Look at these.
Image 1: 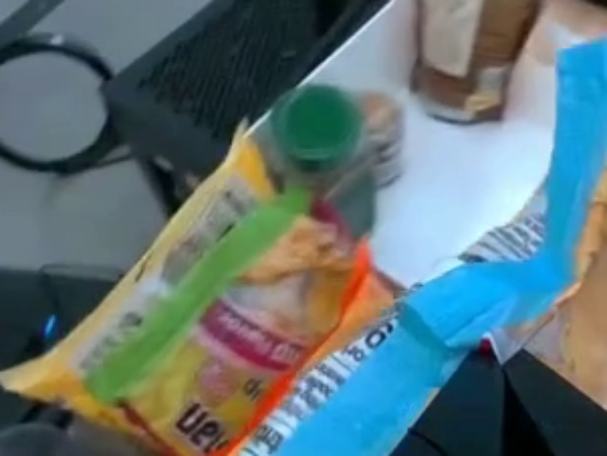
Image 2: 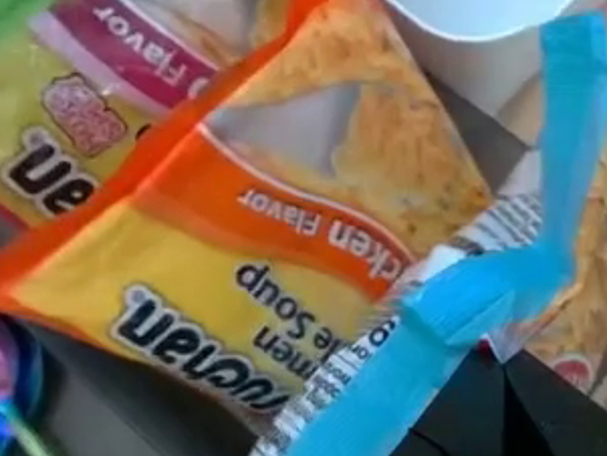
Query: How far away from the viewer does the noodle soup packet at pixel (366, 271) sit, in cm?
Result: 18.5
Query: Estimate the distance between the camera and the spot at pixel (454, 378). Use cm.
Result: 8.9
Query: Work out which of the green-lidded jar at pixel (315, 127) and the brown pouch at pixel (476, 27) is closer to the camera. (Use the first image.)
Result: green-lidded jar
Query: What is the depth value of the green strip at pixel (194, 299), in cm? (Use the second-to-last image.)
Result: 25.6
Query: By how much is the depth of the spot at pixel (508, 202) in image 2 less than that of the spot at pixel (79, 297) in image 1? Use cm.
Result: 70.2
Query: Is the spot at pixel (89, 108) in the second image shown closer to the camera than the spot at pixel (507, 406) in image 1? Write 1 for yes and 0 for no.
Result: 0
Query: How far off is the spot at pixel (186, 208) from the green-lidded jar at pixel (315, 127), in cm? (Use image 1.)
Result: 7.8
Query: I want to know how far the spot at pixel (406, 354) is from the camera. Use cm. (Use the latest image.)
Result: 10.3
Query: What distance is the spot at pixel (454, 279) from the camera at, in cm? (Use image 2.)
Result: 10.2
